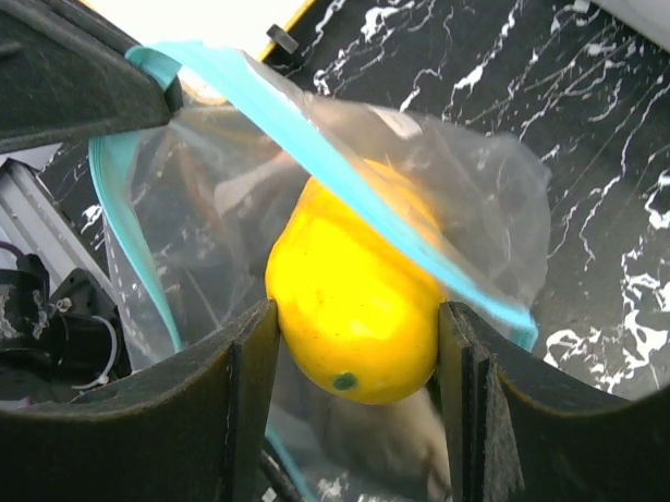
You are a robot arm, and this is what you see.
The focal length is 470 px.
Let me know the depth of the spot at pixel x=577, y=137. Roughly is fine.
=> I'd estimate 34 cm.
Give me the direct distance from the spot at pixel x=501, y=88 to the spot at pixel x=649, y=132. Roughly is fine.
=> I get 12 cm.
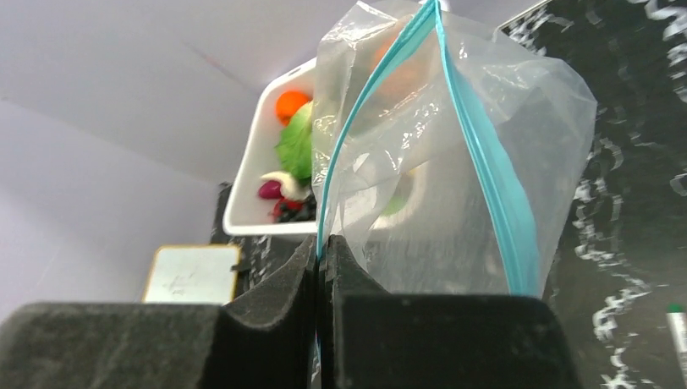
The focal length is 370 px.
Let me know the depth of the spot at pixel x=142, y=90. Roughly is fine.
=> I'd estimate 76 cm.
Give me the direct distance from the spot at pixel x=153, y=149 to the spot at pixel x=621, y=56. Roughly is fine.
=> I get 96 cm.
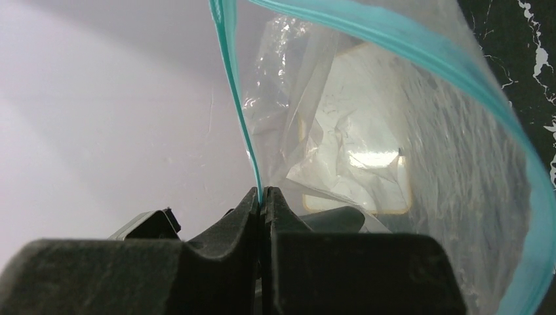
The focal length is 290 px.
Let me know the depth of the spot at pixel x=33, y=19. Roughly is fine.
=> I'd estimate 56 cm.
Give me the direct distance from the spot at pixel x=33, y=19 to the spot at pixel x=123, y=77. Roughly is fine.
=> I get 20 cm.
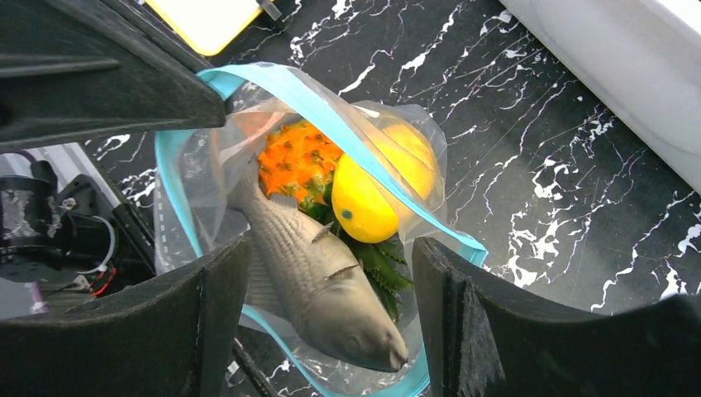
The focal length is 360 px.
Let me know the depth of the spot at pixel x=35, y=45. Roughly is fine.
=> I'd estimate 11 cm.
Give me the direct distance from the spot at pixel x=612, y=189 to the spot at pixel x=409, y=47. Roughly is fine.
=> I get 25 cm.
